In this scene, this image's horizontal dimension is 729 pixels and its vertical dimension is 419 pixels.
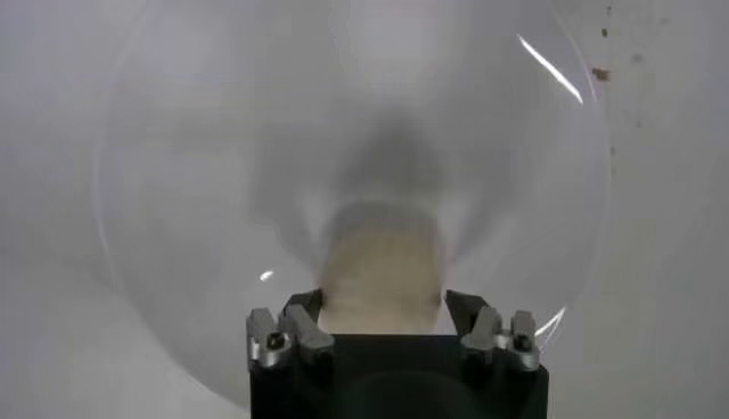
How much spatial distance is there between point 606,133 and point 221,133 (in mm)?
262

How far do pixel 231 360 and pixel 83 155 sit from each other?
0.522ft

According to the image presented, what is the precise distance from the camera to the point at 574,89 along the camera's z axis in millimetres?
253

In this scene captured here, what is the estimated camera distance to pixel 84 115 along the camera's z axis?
231 millimetres

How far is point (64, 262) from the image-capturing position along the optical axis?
0.23m

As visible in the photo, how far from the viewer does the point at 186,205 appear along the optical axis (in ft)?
0.77

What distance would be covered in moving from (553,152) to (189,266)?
25.6 centimetres

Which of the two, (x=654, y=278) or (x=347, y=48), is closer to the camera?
(x=347, y=48)

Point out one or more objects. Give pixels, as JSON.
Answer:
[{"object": "bun", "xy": [382, 274]}]

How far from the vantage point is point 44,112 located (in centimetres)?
22.9

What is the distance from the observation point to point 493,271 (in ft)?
0.87

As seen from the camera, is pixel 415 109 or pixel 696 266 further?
pixel 696 266

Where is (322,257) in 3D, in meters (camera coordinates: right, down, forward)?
(-0.031, 0.031, 0.250)

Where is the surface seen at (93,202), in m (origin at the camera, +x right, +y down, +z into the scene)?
(-0.174, -0.006, 0.234)

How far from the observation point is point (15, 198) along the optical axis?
23.0 centimetres

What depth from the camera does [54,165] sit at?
23.1 cm

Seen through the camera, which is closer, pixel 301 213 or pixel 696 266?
pixel 301 213

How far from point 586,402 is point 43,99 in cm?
42.7
